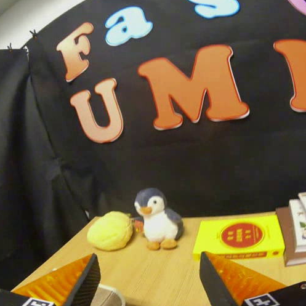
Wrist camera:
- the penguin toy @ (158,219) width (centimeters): 11
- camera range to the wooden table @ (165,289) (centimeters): 44
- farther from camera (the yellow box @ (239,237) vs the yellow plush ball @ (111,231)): yellow plush ball
